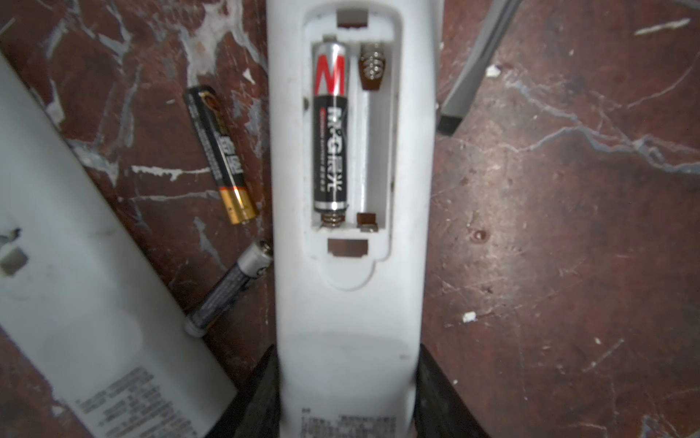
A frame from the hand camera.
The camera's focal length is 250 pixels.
1. Aligning with the loose black-and-gold battery. Lateral correction? Vertical correction, in metres? Tell me briefly.
0.040 meters left and 0.070 meters up, roughly.
2. how far ahead of the gripper tips is the loose black-and-gold battery along its axis
[metres] Tell me briefly.
The loose black-and-gold battery is 0.020 meters ahead.
3. How much should the end effector move right or left, up or down, and forward or back to get to the remote control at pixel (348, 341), in metres? Use a full sentence.
Move the gripper 0.001 meters right, 0.022 meters up and 0.009 meters back.
